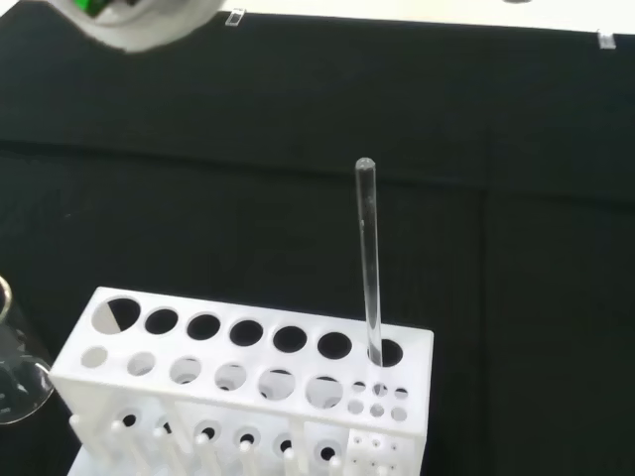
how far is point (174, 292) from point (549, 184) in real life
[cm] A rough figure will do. 37 cm
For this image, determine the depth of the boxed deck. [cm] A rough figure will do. no boxed deck in this image
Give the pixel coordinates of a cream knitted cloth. can't see any cream knitted cloth
